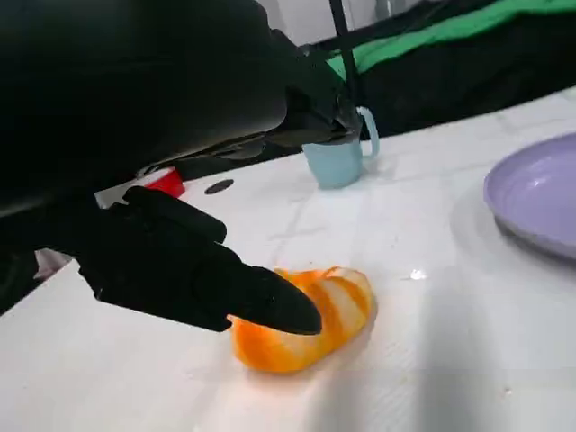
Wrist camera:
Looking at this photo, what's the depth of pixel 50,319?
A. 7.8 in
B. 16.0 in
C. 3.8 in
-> B
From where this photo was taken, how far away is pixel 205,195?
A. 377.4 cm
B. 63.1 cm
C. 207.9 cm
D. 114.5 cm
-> B
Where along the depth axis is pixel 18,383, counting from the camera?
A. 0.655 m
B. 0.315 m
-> B
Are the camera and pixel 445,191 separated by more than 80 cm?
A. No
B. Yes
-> A
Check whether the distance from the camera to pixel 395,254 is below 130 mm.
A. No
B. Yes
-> A
